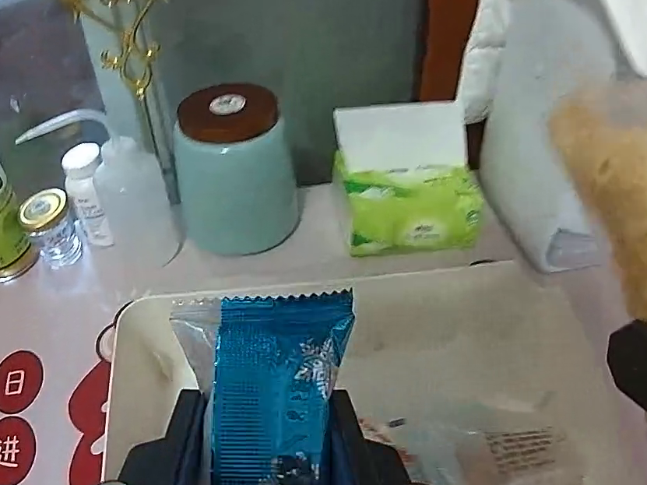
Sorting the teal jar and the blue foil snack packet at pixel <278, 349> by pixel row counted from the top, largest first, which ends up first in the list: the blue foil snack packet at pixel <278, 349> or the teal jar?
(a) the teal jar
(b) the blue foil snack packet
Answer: b
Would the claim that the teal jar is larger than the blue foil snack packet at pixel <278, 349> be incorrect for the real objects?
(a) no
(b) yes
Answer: a
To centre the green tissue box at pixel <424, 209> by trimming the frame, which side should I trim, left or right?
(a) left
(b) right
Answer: a
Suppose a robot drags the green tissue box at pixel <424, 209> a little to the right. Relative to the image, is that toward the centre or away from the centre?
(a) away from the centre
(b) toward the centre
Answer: a
